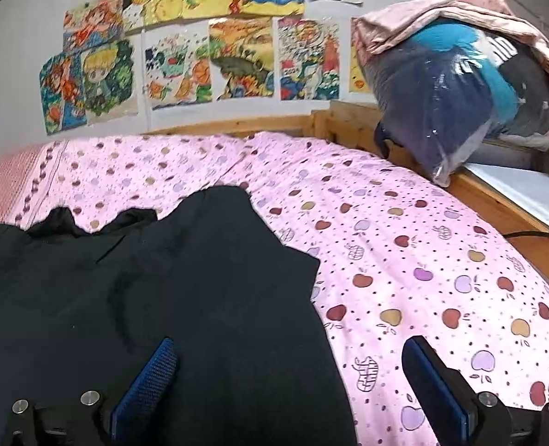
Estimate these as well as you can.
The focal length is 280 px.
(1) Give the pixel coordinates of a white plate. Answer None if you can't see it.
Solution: None
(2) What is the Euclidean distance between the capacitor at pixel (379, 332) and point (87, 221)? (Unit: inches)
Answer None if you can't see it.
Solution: None
(3) How long would a straight line from point (130, 186) to the pink apple-print sheet at pixel (446, 279) be? (Unit: inches)
Answer None if you can't see it.
Solution: I get 21.2 in.
